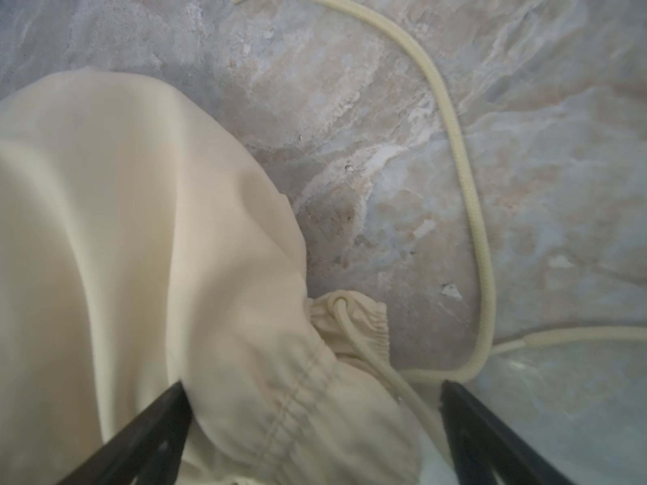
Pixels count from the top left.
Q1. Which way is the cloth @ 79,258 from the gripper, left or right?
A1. left

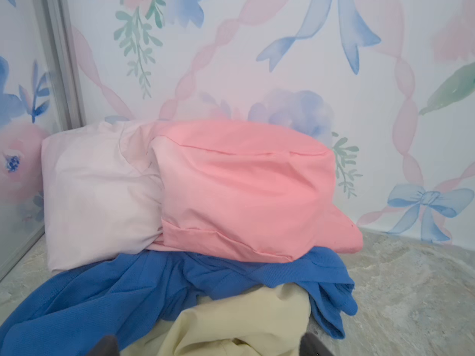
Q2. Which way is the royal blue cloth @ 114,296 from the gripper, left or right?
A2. left

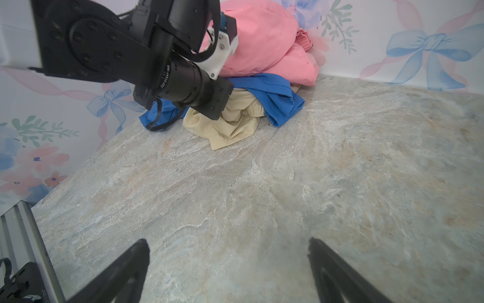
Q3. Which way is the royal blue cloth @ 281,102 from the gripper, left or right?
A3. right

